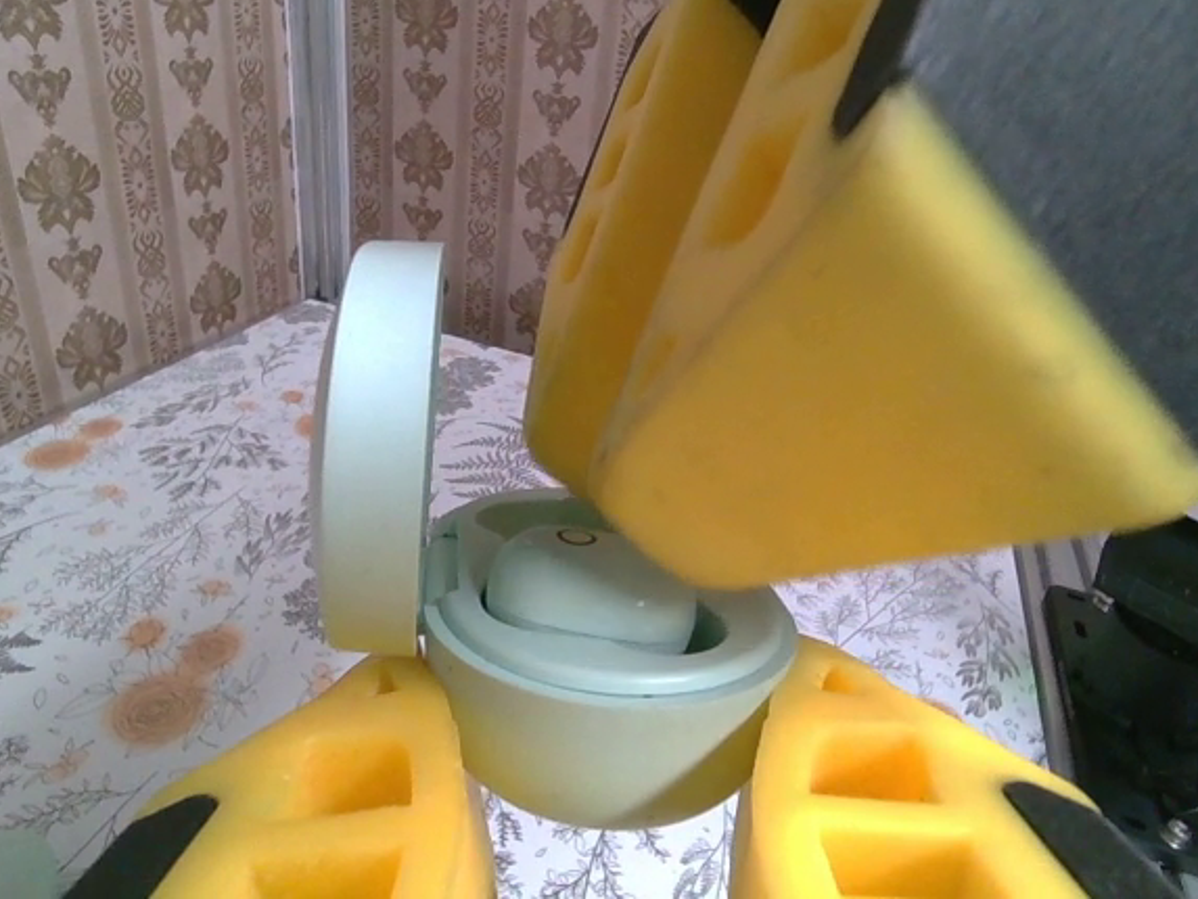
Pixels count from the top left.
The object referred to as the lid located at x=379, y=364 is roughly 4.6 centimeters long.
